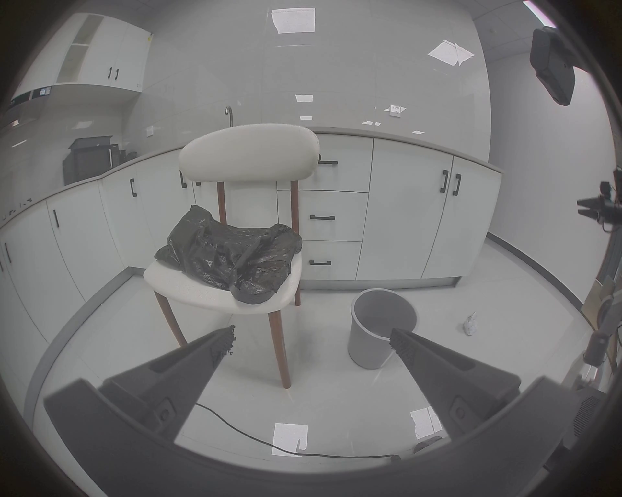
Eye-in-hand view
Query: From where this photo was taken, how far away is the spot at (259, 354)?
(A) 81.3 centimeters (B) 40.2 centimeters (C) 28.3 centimeters (D) 57.2 centimeters
Result: (D) 57.2 centimeters
Query: From where the camera sits, does the spot at (210, 134) lie nearer than the spot at (367, 270)?
(A) No (B) Yes
Result: (B) Yes
Query: Say the depth of the spot at (368, 289).
(A) 13.6 centimeters (B) 58.0 centimeters (C) 28.1 centimeters
Result: (B) 58.0 centimeters
Query: Depth reading at the spot at (213, 138)?
(A) 45.1 centimeters (B) 88.7 centimeters
Result: (A) 45.1 centimeters
Query: Measure the spot at (210, 134) to the spot at (167, 315), straight line.
(A) 58.5 centimeters (B) 82.1 centimeters
Result: (A) 58.5 centimeters
